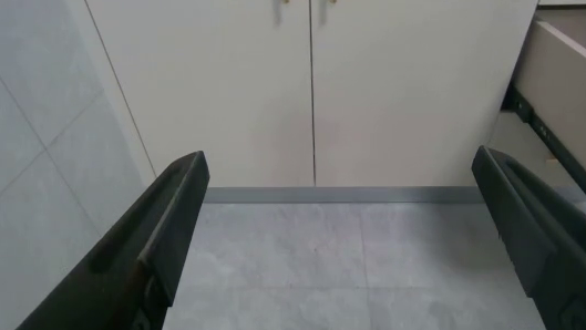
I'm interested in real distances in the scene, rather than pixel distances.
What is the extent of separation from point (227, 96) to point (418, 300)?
62.9 cm

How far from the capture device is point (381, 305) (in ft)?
2.590

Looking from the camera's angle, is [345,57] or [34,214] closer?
[34,214]

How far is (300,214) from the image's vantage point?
103.0cm

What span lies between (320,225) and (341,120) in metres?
0.324

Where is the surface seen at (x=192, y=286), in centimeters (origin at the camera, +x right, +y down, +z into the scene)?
(-23.7, 28.7, 85.0)

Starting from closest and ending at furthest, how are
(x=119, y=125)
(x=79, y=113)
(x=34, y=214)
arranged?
(x=34, y=214) → (x=79, y=113) → (x=119, y=125)

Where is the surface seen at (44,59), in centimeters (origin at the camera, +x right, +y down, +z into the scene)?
(-41.6, -17.8, 62.8)

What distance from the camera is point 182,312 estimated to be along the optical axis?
0.796 metres

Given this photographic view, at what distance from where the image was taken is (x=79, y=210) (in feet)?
2.297

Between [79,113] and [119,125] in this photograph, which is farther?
[119,125]

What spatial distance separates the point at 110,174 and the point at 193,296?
331mm

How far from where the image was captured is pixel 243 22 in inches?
27.06

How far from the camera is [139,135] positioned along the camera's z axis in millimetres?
865

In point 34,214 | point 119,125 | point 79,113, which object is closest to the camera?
point 34,214

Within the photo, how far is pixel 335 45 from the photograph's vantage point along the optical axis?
0.706m

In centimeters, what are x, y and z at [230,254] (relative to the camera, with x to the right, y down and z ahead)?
(-15.8, 23.0, 92.5)

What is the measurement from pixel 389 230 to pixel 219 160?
0.488 meters

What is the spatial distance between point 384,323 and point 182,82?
0.678 meters

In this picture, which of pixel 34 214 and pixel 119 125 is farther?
pixel 119 125

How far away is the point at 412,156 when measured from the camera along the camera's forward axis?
34.43 inches

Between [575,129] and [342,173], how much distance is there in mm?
503

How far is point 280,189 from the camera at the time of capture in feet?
3.400
